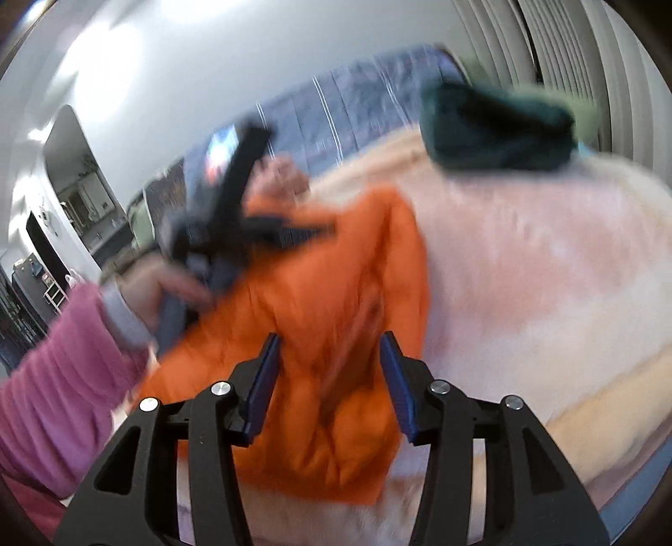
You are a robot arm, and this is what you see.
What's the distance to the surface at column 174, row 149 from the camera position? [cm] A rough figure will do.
Roughly 122 centimetres.
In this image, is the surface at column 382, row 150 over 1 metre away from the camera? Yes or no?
No.
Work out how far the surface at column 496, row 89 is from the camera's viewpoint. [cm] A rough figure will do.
Roughly 92 centimetres.
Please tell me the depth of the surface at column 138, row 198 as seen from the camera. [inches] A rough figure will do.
Roughly 52 inches.
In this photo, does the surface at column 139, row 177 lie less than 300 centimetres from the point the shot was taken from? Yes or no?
Yes.
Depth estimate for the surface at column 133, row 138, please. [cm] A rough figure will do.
Roughly 114 centimetres.
